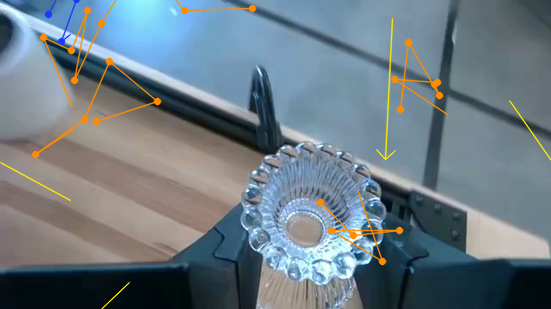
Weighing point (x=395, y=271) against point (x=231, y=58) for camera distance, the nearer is point (x=395, y=271).
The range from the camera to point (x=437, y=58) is 6.0ft.
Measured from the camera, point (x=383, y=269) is 0.2ft away.
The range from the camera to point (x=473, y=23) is 6.9ft.
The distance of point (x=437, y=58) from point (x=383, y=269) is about 7.0ft.
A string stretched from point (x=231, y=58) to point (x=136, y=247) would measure 4.6ft.
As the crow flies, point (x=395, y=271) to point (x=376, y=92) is 5.4ft.
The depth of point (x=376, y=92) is 5.2ft.
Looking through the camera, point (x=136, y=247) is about 0.8ft away.
